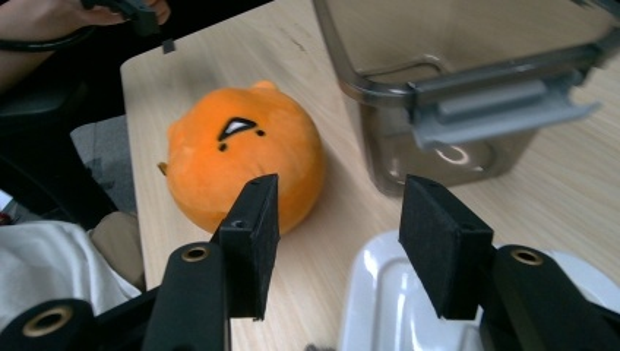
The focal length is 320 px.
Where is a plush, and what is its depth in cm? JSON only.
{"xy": [244, 157], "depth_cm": 20.5}
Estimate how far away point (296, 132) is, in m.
0.23
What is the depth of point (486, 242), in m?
0.07
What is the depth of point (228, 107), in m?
0.23
